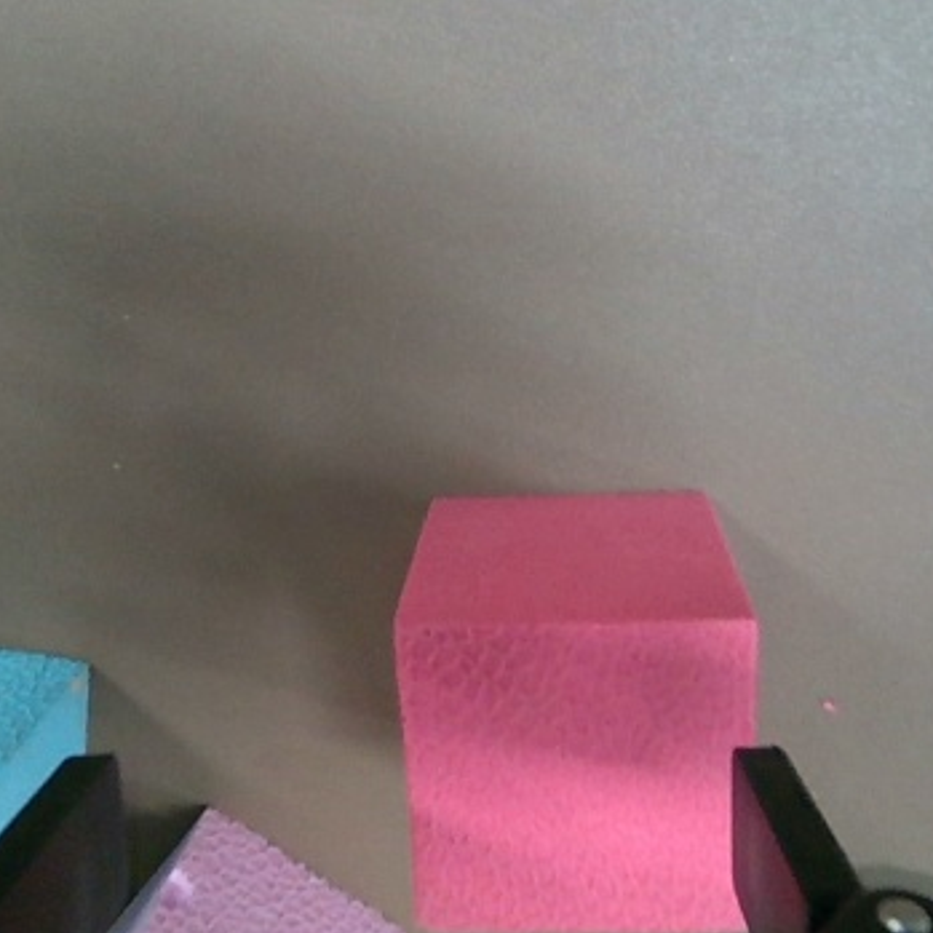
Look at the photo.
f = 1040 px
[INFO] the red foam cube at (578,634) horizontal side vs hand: Right.
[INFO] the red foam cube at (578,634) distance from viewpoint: 16.3 centimetres.
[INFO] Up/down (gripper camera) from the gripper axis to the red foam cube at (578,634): Up.
